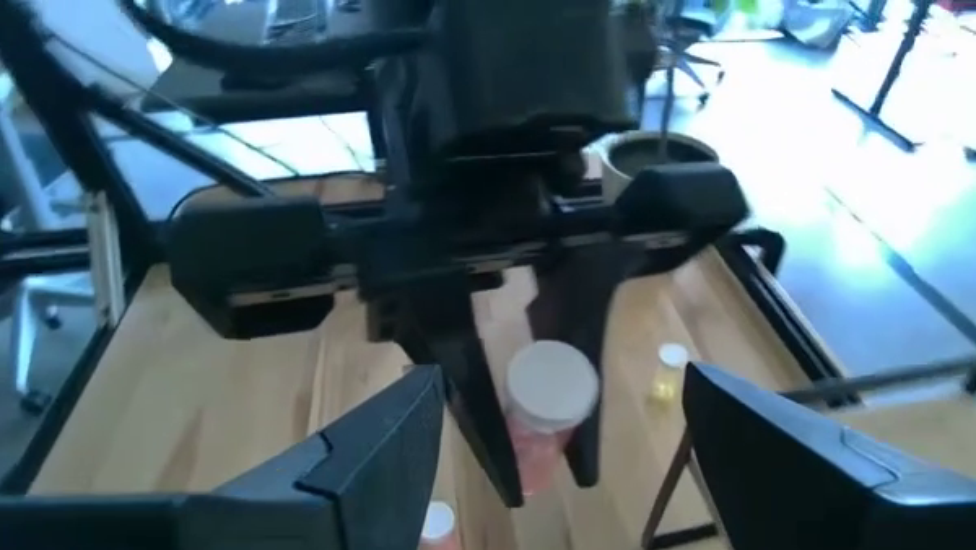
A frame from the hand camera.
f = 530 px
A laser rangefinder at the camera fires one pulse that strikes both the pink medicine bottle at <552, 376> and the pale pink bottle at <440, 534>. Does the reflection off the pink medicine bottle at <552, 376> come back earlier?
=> yes
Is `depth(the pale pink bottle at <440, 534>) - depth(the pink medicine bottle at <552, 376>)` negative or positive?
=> positive
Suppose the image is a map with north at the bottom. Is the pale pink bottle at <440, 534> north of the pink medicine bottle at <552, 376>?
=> yes
